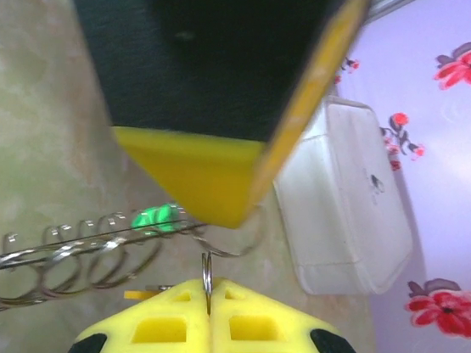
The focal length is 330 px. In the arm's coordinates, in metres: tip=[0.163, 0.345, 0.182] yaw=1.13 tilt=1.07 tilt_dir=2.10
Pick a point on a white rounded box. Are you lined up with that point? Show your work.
White rounded box: at (344, 208)
Spot straight below the gripper: (14, 298)
Offset right in the picture: about 0.318 m
Offset up in the picture: about 0.094 m
Picture right, in the arm's axes = (cos(yaw), sin(yaw)) = (cos(1.13), sin(1.13)) = (0.427, 0.904)
Picture up, in the arm's axes = (-sin(yaw), cos(yaw)) = (-0.904, 0.427)
Move = offset right * picture right + offset up * picture up = 0.318 * (0.427, 0.904) + 0.094 * (-0.904, 0.427) = (0.051, 0.328) m
New position = tip + move = (0.163, 0.345) + (0.051, 0.328) = (0.214, 0.673) m
Length of the move = sqrt(0.051^2 + 0.328^2) = 0.332 m
Lined up (within 0.02 m)? 0.332 >= 0.02, so no
